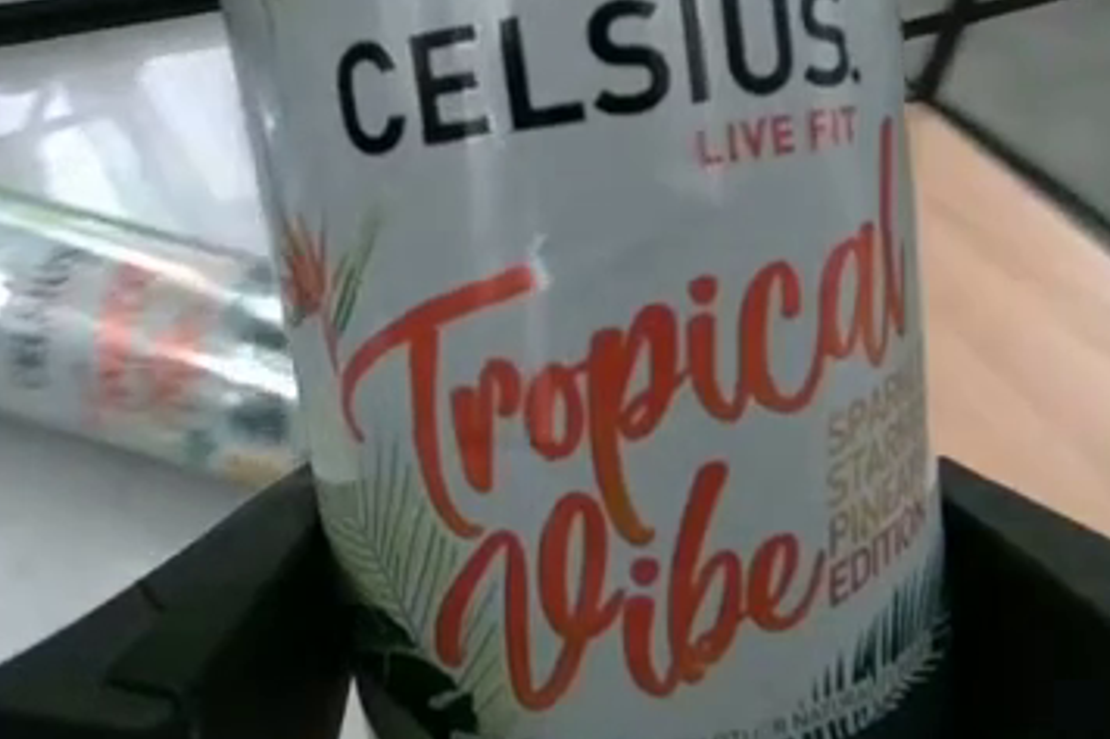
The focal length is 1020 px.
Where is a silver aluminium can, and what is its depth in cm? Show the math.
Position in the image: (38, 310)
Opposite edges: (42, 422), (101, 215)
Span in the image = √((101 − 42)² + (422 − 215)²) = 215 px
Actual span ≈ 5.3 cm
Depth = focal length × actual span ÷ span in the image = 1020 × 5.3 ÷ 215 = 25.1 cm
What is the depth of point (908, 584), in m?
0.079
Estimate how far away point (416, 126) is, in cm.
7.0
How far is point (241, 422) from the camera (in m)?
0.233
